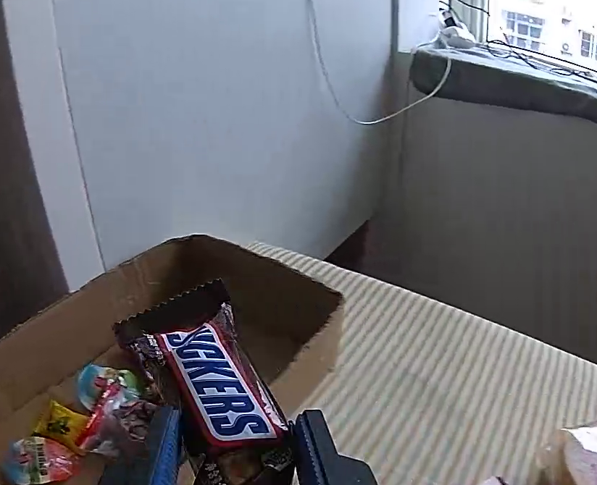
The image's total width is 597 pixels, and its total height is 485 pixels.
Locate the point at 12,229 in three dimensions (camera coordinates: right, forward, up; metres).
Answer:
(-0.237, 0.319, 0.019)

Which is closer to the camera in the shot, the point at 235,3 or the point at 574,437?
the point at 574,437

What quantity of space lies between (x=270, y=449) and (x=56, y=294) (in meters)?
0.287

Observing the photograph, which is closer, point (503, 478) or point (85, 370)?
point (503, 478)

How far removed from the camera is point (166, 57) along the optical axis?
0.333 meters

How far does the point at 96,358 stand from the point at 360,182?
1.803 feet

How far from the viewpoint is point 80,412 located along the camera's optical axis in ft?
0.881

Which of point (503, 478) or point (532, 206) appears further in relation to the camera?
point (532, 206)

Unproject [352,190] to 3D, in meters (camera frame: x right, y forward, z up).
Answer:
(0.091, 0.744, 0.087)

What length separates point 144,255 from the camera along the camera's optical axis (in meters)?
0.351

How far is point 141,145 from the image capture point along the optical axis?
0.338 m

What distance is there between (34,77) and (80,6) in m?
0.063

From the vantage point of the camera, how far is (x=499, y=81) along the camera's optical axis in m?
0.653

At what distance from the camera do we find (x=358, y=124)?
2.258 ft

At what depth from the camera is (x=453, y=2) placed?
3.910 feet

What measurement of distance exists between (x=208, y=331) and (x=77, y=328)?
0.795ft

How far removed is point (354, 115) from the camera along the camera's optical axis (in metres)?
0.667
